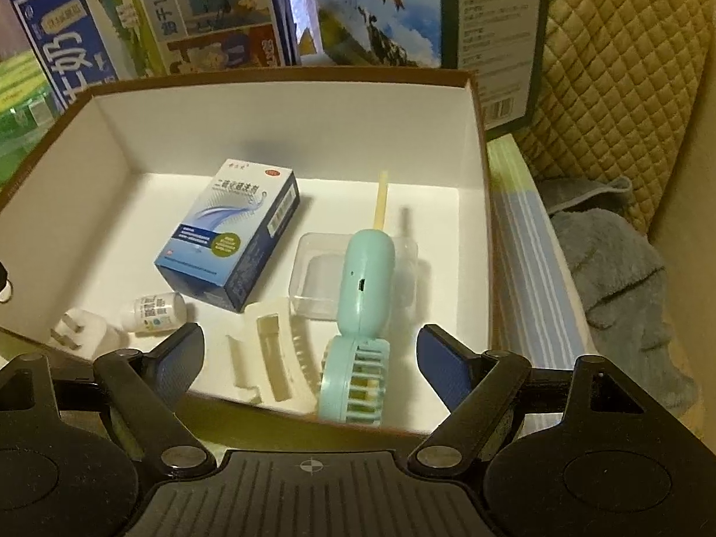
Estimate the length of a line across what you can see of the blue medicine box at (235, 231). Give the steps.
Actual span ≈ 7.3 cm
Edges: (191, 208), (273, 251)
Span in the image = √((273 − 191)² + (251 − 208)²) = 93 px
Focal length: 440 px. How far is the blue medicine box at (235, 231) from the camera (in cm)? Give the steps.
Depth = focal length × actual span ÷ span in the image = 440 × 7.3 ÷ 93 = 34.5 cm
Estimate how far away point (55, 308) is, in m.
0.34
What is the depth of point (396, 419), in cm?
25.1
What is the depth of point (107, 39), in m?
0.39
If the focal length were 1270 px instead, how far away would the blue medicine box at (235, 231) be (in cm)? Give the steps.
Depth = focal length × actual span ÷ span in the image = 1270 × 7.3 ÷ 93 = 99.7 cm
